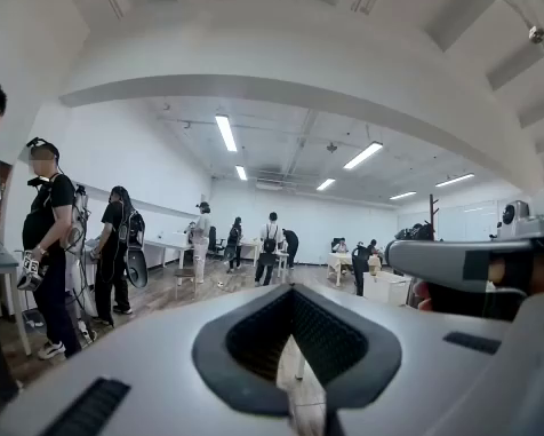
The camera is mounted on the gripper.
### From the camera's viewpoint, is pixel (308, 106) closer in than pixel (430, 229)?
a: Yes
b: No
a

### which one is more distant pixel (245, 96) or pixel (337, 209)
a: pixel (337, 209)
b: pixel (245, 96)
a

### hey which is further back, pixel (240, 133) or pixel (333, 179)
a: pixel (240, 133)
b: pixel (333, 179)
b

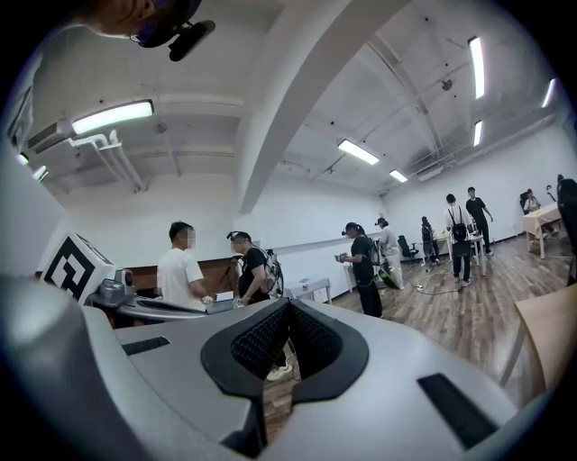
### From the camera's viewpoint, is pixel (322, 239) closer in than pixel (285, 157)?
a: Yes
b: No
b

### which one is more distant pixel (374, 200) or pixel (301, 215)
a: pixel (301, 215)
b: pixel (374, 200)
b

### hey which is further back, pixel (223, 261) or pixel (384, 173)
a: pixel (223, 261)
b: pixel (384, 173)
b

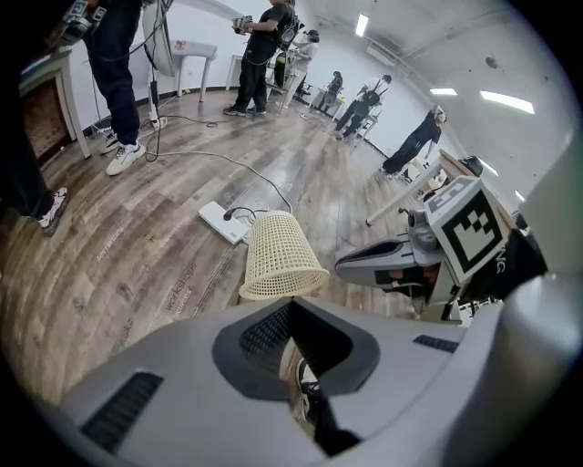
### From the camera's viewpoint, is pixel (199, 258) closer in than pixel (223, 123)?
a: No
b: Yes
b

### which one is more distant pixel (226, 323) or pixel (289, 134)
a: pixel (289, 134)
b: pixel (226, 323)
a

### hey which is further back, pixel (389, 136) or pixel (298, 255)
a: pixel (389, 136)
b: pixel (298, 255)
a

